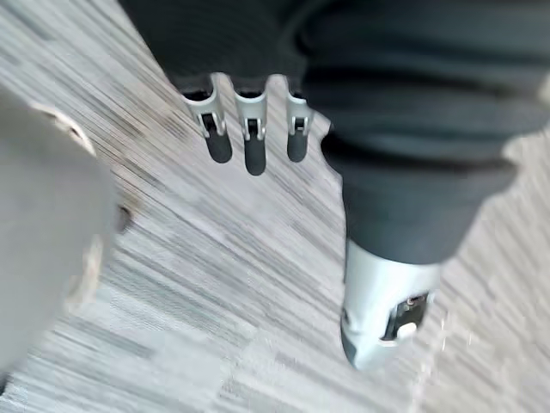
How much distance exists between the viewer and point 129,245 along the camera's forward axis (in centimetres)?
51.5

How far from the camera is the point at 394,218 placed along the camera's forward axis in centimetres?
6.2

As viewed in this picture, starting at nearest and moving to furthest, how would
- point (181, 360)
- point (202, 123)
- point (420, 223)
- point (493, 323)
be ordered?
point (420, 223) → point (202, 123) → point (181, 360) → point (493, 323)

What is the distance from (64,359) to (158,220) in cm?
29.3

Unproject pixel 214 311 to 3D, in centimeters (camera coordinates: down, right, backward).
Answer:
(22.4, -15.7, -59.6)

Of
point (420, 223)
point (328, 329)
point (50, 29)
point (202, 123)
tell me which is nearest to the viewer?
point (420, 223)

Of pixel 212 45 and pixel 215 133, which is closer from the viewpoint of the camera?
pixel 212 45

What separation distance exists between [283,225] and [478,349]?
0.953 metres

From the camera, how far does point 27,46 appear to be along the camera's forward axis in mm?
428

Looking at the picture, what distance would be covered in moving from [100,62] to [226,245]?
423mm

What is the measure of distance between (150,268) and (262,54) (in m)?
0.563

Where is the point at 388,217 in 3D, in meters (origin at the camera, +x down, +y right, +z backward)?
(0.001, 0.025, -0.062)

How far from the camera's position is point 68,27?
0.455 m

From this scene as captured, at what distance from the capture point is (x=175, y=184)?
53.8 centimetres

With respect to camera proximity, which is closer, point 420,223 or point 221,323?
point 420,223

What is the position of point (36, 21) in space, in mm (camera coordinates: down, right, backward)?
(-324, -419, -434)

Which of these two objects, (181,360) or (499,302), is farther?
(499,302)

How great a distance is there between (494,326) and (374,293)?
1371 millimetres

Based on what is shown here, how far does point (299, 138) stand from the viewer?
0.158m

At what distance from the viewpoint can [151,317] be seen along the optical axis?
53.8cm

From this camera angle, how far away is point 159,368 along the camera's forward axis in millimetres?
548

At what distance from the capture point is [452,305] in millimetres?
942

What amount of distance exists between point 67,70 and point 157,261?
1.238ft
